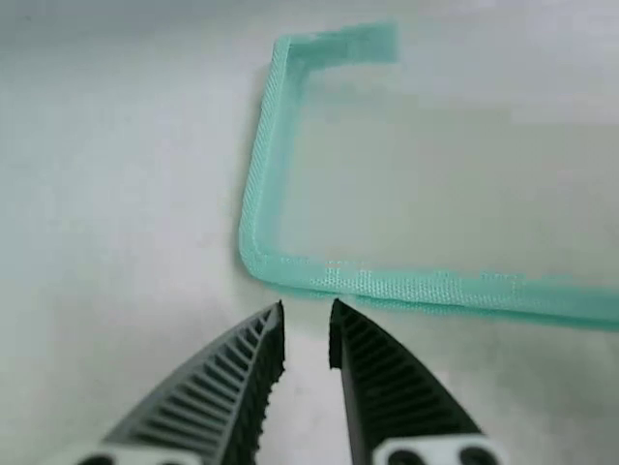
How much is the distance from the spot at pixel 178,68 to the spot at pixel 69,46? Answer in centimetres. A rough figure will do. 11 cm
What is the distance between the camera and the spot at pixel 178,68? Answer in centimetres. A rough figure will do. 31 cm
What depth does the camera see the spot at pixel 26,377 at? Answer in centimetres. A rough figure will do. 23 cm
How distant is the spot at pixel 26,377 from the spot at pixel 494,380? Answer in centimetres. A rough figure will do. 23 cm
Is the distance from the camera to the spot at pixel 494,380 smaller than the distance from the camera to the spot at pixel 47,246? yes
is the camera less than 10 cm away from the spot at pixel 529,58 no
